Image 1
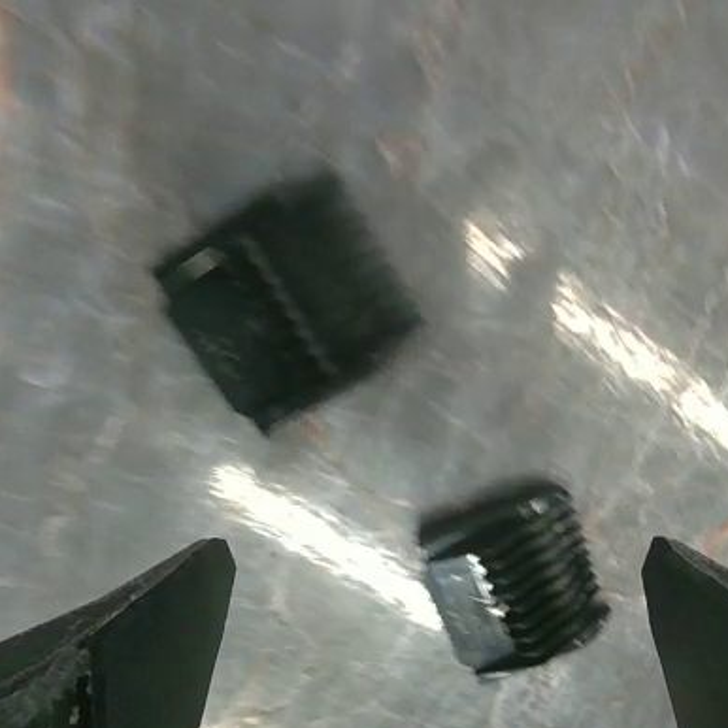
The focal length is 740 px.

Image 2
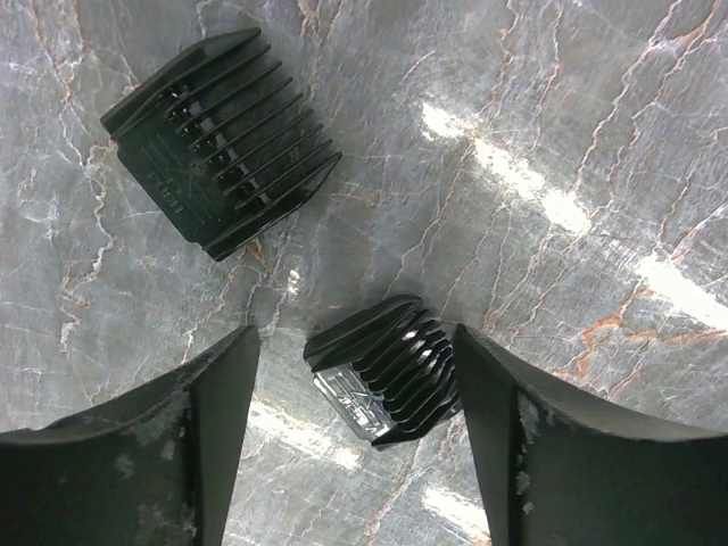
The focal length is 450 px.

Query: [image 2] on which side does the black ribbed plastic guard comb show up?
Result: left
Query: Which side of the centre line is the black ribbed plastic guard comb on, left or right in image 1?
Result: right
